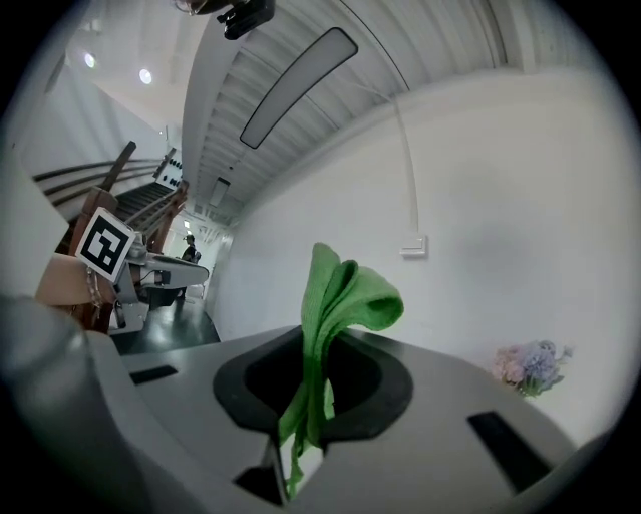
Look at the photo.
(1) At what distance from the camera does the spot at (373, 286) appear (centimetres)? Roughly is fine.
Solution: 10 centimetres.
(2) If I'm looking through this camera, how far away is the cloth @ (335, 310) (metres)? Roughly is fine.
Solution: 0.09 metres.
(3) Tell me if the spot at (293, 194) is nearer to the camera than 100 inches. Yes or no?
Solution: Yes.
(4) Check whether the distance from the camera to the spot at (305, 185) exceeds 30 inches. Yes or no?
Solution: Yes.
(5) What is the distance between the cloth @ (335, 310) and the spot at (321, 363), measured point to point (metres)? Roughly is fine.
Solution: 0.04 metres.
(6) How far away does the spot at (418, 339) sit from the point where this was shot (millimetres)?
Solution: 403 millimetres.
